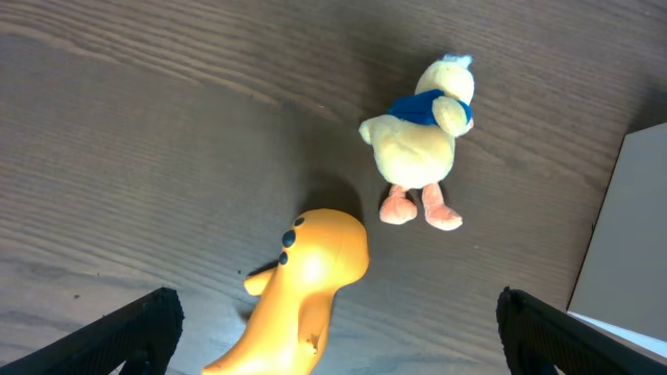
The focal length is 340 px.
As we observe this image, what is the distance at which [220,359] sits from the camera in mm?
232

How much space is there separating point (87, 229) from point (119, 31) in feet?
0.611

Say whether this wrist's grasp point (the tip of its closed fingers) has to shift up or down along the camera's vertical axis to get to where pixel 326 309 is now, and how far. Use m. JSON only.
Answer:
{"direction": "down", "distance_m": 0.052}

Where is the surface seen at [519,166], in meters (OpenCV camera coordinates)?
(0.177, -0.021, 0.325)

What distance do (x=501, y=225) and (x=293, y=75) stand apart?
242 mm

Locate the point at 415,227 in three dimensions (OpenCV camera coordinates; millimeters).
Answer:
(72, 37, 311)

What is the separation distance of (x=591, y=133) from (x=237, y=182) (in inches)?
13.76

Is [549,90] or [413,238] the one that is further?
[549,90]

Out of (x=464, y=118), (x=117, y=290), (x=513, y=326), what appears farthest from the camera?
(x=117, y=290)

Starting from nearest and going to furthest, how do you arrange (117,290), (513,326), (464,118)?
(513,326) → (464,118) → (117,290)

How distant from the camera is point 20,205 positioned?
0.955ft

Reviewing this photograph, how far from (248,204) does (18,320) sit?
211mm

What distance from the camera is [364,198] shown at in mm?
311

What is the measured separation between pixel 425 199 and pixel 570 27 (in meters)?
0.256

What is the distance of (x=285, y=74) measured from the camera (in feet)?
1.056

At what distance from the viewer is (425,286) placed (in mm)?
304

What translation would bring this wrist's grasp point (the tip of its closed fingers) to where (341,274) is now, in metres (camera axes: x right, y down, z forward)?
(0.004, 0.029, 0.151)

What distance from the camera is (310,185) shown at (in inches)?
12.18

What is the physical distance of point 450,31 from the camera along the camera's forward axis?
0.340 meters

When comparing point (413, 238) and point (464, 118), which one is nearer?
point (464, 118)

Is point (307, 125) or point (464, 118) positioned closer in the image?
point (464, 118)

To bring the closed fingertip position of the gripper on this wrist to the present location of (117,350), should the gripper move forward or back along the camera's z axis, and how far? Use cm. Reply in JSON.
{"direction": "back", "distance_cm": 2.4}

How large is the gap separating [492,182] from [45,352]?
331mm

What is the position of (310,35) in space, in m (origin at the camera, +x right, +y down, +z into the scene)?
(-0.026, -0.148, 0.329)

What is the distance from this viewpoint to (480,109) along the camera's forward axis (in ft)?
1.085

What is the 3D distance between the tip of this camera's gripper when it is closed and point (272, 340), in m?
0.151

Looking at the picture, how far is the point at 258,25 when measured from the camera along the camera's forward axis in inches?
12.87
